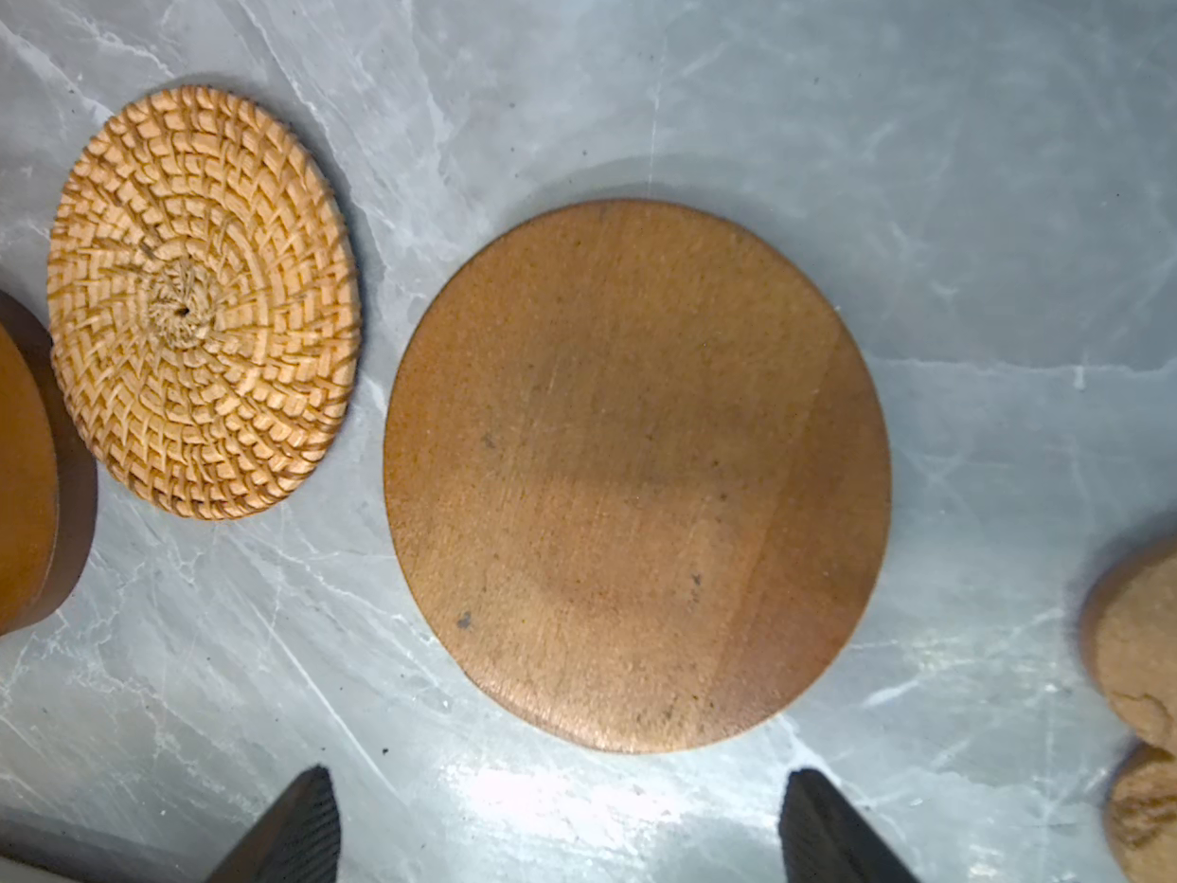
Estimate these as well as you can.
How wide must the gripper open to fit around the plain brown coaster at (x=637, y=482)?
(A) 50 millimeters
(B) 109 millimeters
B

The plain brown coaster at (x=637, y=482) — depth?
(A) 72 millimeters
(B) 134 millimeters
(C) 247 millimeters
B

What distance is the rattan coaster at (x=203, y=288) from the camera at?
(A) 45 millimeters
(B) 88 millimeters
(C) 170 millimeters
C

